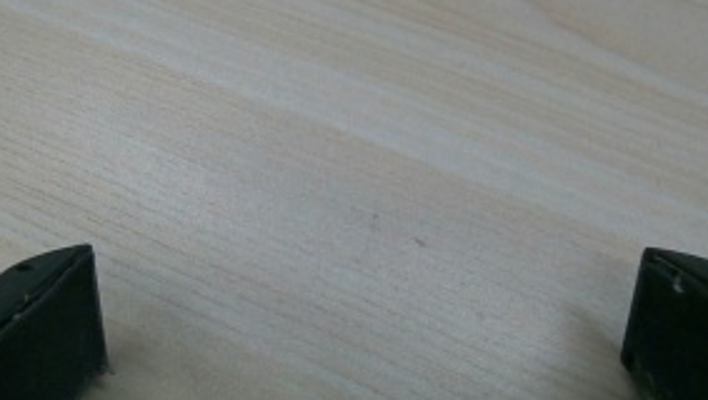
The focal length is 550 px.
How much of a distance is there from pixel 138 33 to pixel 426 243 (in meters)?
0.09

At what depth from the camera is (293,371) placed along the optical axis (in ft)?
0.31

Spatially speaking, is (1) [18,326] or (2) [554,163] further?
(2) [554,163]

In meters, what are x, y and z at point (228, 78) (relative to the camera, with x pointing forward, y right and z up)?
(0.129, -0.030, 0.029)

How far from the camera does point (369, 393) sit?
95mm

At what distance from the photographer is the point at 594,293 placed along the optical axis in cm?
10.8

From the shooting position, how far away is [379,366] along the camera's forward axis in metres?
0.10

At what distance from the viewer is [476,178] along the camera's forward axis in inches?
4.69

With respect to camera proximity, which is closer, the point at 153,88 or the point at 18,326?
the point at 18,326

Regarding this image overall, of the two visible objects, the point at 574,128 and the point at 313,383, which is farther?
the point at 574,128

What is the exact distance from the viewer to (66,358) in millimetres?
70

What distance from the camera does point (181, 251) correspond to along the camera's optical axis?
0.11 metres

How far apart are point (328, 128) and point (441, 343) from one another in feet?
0.17

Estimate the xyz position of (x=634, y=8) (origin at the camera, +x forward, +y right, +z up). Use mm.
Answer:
(149, 72, 49)

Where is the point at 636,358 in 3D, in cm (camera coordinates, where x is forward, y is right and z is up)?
(9.3, 4.7, -2.7)

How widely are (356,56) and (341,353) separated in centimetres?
7.3

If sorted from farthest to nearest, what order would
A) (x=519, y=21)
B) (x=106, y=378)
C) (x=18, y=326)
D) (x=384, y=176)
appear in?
(x=519, y=21), (x=384, y=176), (x=106, y=378), (x=18, y=326)

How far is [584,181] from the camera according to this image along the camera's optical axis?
121 mm

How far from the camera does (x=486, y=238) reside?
11.2 centimetres

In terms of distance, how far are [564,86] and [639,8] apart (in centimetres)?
3.6

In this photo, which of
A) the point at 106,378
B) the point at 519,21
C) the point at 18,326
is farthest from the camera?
the point at 519,21

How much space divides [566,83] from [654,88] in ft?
0.07

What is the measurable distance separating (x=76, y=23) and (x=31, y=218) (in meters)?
0.06
